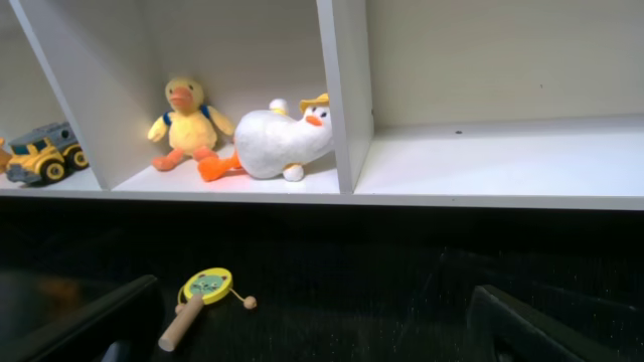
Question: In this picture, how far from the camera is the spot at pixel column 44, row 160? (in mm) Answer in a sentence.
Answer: Its depth is about 449 mm.

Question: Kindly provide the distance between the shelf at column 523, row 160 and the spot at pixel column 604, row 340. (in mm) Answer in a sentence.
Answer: I'd say 170 mm.

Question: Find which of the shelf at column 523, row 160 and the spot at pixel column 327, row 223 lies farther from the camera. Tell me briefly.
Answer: the spot at pixel column 327, row 223

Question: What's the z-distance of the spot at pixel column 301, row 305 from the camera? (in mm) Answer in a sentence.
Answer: The depth is 324 mm.

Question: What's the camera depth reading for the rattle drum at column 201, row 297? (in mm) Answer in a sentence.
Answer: It's roughly 332 mm from the lens.

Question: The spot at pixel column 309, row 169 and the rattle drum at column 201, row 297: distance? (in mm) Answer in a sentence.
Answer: I'd say 177 mm.

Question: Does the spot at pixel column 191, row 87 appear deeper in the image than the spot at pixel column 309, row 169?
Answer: yes

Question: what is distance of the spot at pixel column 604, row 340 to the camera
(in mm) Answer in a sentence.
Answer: I'd estimate 253 mm.

